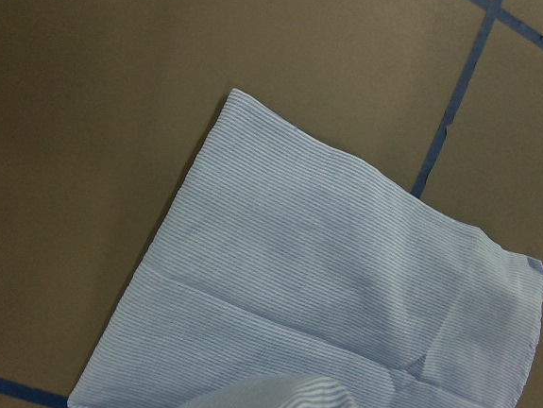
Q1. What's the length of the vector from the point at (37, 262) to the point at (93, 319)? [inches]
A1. 2.1 in

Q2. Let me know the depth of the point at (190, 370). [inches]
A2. 12.1 in

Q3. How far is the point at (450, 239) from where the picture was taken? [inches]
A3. 13.8 in

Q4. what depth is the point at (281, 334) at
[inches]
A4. 12.6 in

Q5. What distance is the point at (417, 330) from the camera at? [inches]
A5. 13.7 in

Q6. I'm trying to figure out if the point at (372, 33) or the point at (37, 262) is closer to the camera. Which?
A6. The point at (37, 262)

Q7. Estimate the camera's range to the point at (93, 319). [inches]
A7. 11.7 in

